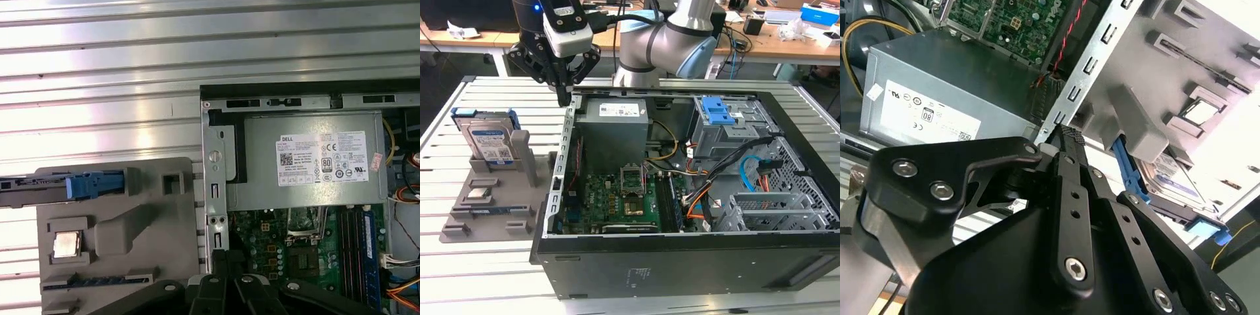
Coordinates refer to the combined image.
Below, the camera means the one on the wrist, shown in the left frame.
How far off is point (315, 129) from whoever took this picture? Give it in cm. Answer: Point (315, 129) sits about 22.3 cm away.
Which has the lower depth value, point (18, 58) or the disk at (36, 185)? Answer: The disk at (36, 185) is closer to the camera.
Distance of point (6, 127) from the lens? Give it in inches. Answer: Its depth is about 14.8 in.
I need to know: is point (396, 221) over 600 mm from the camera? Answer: nope
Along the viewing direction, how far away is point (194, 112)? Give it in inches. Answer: It's roughly 15.0 in from the lens.
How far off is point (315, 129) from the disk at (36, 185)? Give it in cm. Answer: approx 23.8 cm
